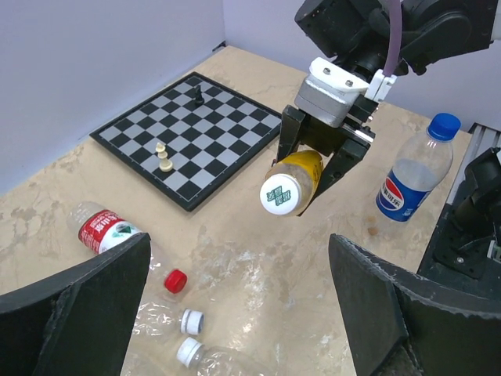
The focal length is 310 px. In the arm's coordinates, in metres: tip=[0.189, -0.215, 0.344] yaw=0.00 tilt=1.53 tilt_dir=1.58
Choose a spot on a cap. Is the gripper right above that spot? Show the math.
Cap: at (280, 194)
Where the gripper would land: (255, 366)
Error right in the picture ≈ 0.025 m
Error up in the picture ≈ 0.065 m
Picture right, in the arm's axes = (cos(yaw), sin(yaw)) = (cos(0.00), sin(0.00)) = (1.000, 0.000)
Picture up, in the arm's axes = (-sin(yaw), cos(yaw)) = (0.000, 1.000)
Move = error right * picture right + error up * picture up = 0.025 * (1.000, 0.000) + 0.065 * (0.000, 1.000) = (0.025, 0.065) m
Goal = tip + move = (0.189, -0.215) + (0.025, 0.065) = (0.214, -0.150) m
Length of the move = sqrt(0.025^2 + 0.065^2) = 0.070 m
Lined up (within 0.02 m)? 0.070 >= 0.02, so no
